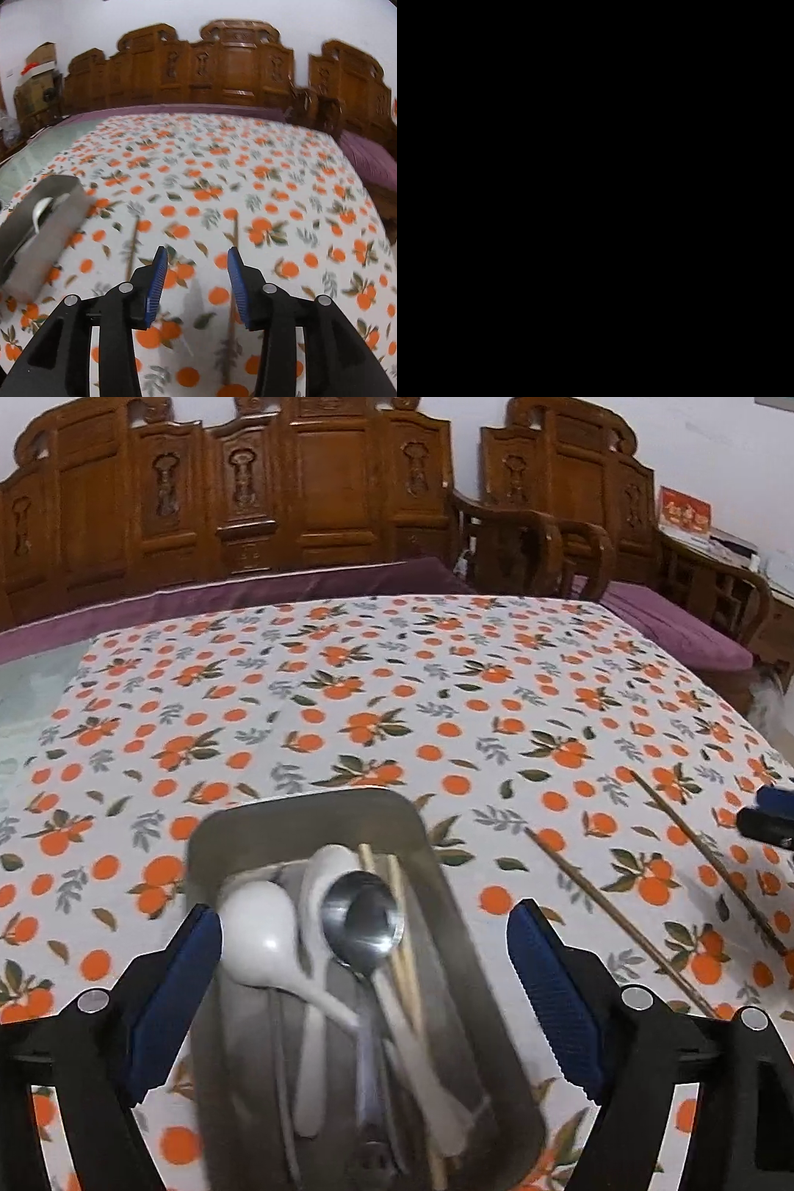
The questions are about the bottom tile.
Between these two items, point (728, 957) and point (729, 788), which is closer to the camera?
point (728, 957)

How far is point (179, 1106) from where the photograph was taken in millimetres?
157

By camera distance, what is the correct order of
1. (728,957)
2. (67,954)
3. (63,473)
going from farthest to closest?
1. (63,473)
2. (728,957)
3. (67,954)

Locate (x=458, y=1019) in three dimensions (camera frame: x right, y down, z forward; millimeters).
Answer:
(32, 112, 204)

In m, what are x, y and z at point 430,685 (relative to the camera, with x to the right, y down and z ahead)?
(0.034, -0.106, 0.438)

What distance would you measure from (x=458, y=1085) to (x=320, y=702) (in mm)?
331

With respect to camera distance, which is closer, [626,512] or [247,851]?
[247,851]

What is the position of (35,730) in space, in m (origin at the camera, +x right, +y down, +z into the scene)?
(-0.381, -0.067, 0.362)

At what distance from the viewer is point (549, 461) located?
108.3 cm

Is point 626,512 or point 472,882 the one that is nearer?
point 472,882

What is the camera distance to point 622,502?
3.882 feet

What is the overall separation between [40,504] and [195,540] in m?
0.54

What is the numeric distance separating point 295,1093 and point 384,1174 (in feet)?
0.18

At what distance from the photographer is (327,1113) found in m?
0.16

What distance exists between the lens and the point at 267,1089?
6.65 inches

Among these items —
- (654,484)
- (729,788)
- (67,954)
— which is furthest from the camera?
(654,484)

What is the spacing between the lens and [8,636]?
0.86 metres

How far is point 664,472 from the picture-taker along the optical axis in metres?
1.14

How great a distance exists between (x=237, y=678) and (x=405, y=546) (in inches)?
36.97

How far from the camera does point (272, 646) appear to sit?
0.49 m

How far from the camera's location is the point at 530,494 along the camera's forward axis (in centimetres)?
114.2

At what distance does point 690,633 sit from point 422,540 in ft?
2.56

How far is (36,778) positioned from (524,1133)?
436mm
